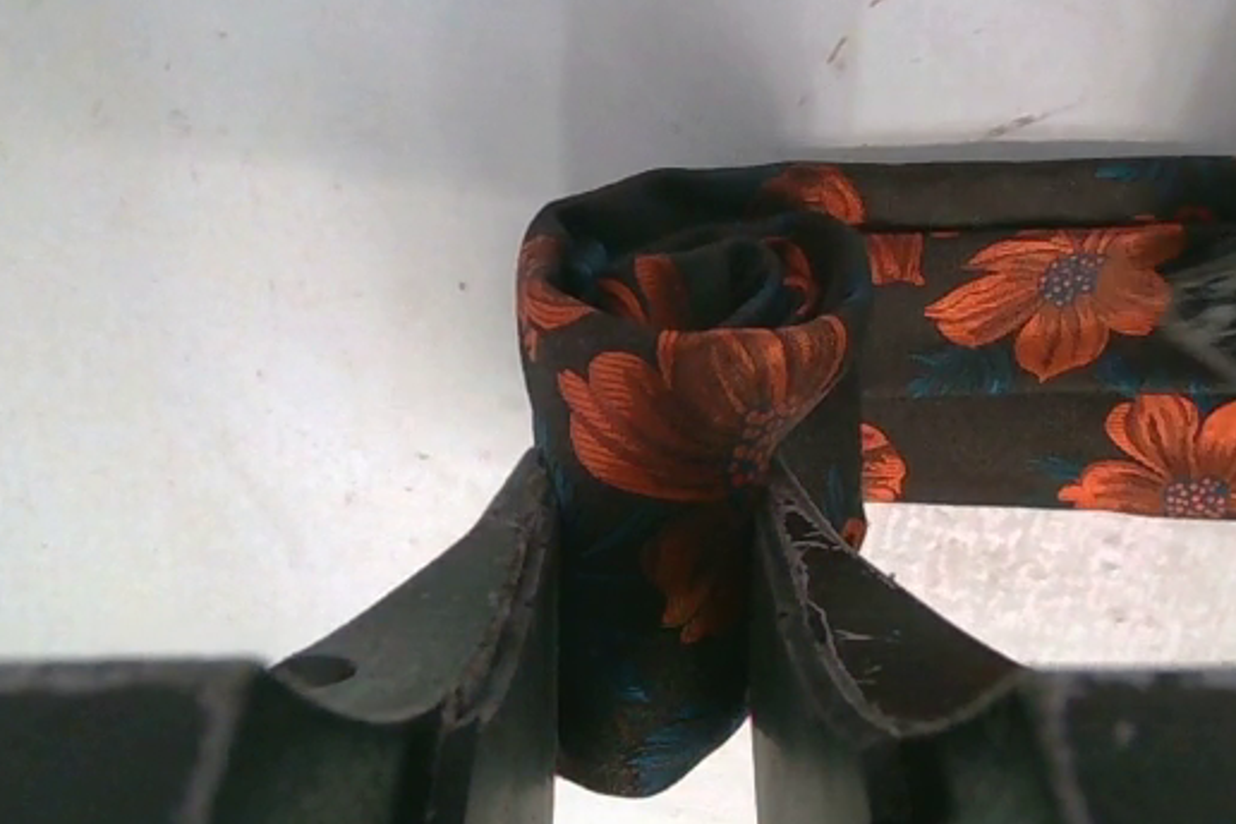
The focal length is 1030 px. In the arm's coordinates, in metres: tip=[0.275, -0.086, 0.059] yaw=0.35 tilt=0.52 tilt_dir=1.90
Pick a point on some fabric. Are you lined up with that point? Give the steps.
Fabric: at (693, 269)
Where the gripper would land: (665, 479)
Offset right in the picture ≈ 0.004 m
Offset up in the picture ≈ 0.029 m
Picture right, in the arm's axes = (cos(yaw), sin(yaw)) = (cos(0.35), sin(0.35)) = (0.939, 0.343)
Picture up, in the arm's axes = (-sin(yaw), cos(yaw)) = (-0.343, 0.939)
Move = offset right × picture right + offset up × picture up = 0.004 × (0.939, 0.343) + 0.029 × (-0.343, 0.939) = (-0.006, 0.029) m
New position = tip + move = (0.275, -0.086) + (-0.006, 0.029) = (0.269, -0.057) m
Distance to move = √((-0.006)² + 0.029²) = 0.030 m
Lined up (within 0.02 m)? 0.030 ≥ 0.02, so no
